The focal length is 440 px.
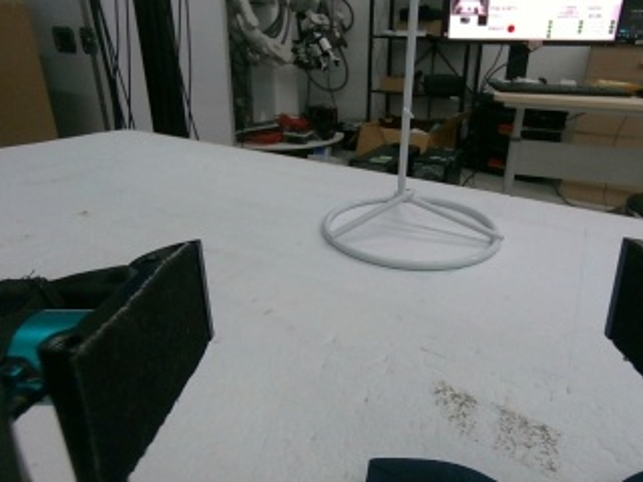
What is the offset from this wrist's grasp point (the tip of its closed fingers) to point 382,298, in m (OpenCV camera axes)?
(0.016, 0.025, 0.138)

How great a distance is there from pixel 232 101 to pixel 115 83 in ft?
4.490

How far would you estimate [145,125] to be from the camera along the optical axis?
1726 mm

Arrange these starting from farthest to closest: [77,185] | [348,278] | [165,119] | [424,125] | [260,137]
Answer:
[260,137] > [424,125] > [165,119] > [77,185] > [348,278]

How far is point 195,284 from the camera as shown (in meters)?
0.090

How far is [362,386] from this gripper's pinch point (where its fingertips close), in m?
0.092

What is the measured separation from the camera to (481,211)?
1.217 ft

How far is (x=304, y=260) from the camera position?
0.966 ft

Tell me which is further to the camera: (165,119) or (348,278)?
(165,119)

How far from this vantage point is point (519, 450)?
15.3 cm

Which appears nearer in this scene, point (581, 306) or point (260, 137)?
point (581, 306)

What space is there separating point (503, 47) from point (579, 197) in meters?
1.102

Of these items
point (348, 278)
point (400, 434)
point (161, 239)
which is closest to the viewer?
point (400, 434)

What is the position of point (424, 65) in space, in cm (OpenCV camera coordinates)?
(75.3, -127.7, 310.4)

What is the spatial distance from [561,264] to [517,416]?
0.500 feet

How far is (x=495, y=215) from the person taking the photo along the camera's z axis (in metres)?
0.361

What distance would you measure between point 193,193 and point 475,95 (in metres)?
2.574

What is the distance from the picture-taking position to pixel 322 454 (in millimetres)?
156

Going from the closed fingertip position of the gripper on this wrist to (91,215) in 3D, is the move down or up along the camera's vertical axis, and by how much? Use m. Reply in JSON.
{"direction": "up", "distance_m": 0.029}

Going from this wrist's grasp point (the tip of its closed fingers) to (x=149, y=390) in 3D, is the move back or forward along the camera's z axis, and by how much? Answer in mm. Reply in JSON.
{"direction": "back", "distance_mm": 38}

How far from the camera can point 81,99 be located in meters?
2.114

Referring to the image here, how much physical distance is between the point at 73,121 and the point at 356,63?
1983 mm

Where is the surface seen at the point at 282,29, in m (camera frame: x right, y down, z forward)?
(-0.243, -1.346, 2.792)

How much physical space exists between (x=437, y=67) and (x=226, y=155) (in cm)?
291.5

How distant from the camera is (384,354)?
0.204m

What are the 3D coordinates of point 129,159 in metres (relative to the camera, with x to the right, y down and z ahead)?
(-0.224, -0.096, 0.534)

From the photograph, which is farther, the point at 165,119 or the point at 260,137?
the point at 260,137
